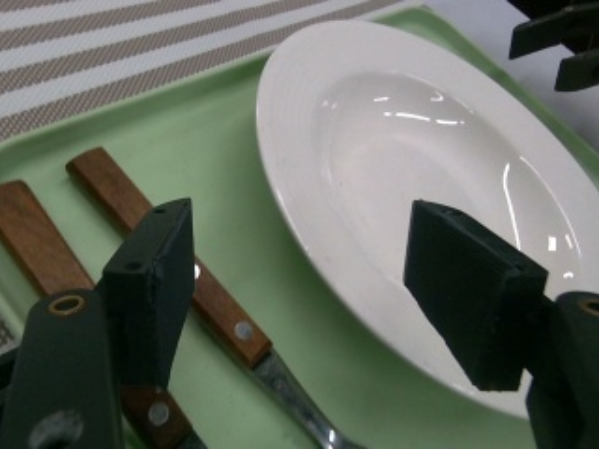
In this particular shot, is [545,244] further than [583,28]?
No

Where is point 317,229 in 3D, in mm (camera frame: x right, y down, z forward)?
(6, 2, 147)

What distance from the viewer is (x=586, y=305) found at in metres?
0.071

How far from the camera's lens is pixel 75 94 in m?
0.171

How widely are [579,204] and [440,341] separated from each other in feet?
0.516

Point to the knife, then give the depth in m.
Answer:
(36,246), 0.119 m

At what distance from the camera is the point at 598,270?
221mm

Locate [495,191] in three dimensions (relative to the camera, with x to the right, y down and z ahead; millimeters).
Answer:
(114, -19, 251)

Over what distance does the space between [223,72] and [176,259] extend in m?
0.146

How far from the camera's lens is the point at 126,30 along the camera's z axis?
0.673 ft

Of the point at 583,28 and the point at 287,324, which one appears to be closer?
the point at 287,324

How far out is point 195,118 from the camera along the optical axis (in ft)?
0.622

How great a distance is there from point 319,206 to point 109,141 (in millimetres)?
91

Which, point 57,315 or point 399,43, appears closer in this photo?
point 57,315

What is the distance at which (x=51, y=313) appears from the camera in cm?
6.1

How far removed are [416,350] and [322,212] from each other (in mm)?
57

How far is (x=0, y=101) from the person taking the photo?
15.3 cm

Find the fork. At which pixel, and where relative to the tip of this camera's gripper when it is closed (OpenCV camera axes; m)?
(218, 307), offset (-0.027, 0.027, 0.025)

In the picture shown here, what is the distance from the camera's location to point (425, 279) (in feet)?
0.322
